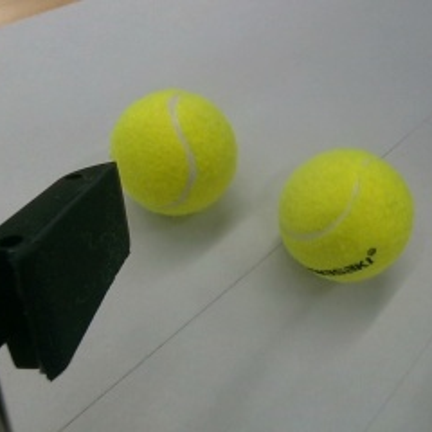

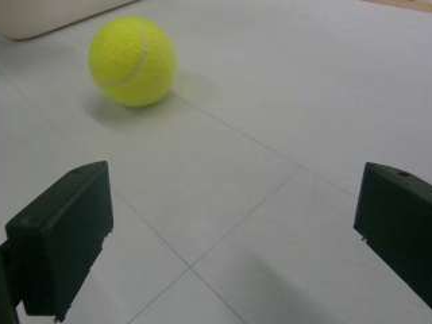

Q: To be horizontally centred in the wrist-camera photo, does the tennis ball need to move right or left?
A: Right
